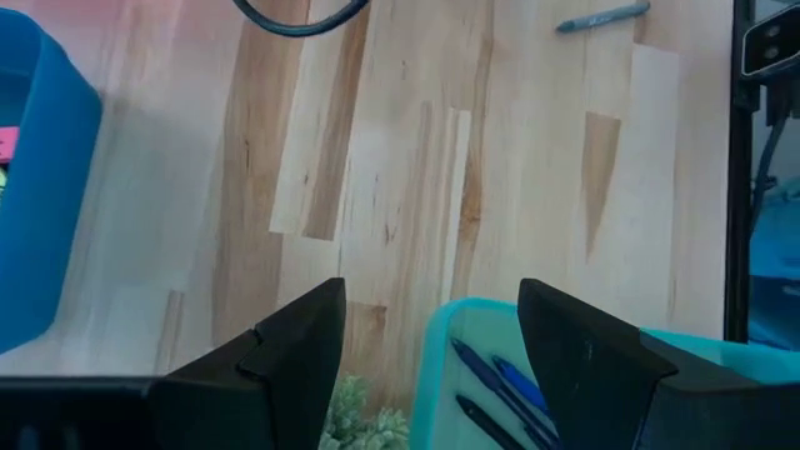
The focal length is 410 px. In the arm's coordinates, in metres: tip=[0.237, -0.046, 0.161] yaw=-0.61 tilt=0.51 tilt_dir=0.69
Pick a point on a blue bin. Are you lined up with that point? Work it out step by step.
Blue bin: at (51, 106)
Spot straight below the gripper: (380, 290)
Error right in the image ≈ -0.183 m
Error up in the image ≈ 0.099 m
Image right, in the arm's axes = (cos(yaw), sin(yaw)) = (cos(-0.61), sin(-0.61)) = (0.820, -0.573)
Image up, in the arm's axes = (-sin(yaw), cos(yaw)) = (0.573, 0.820)
Move = error right * image right + error up * image up = -0.183 * (0.820, -0.573) + 0.099 * (0.573, 0.820) = (-0.093, 0.186) m
New position = tip + move = (0.237, -0.046) + (-0.093, 0.186) = (0.144, 0.140) m
Distance to move = sqrt((-0.093)^2 + 0.186^2) = 0.208 m
Lined up (within 0.02 m)? 0.208 >= 0.02, so no
